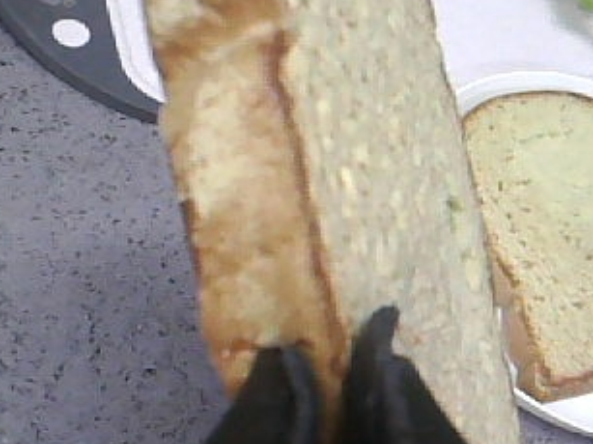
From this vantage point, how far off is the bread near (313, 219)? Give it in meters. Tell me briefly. Measured from the camera, the bread near (313, 219) is 0.120 m away.
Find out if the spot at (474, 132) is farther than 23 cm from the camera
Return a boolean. true
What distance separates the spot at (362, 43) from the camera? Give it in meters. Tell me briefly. In this image, the depth of the spot at (362, 43) is roughly 0.151 m.
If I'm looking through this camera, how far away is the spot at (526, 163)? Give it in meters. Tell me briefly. The spot at (526, 163) sits 0.416 m from the camera.
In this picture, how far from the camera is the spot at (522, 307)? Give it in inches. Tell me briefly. From the lens, the spot at (522, 307) is about 14.7 in away.
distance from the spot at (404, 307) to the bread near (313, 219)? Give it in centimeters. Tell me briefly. The estimated distance from the bread near (313, 219) to the spot at (404, 307) is 3.2 cm.
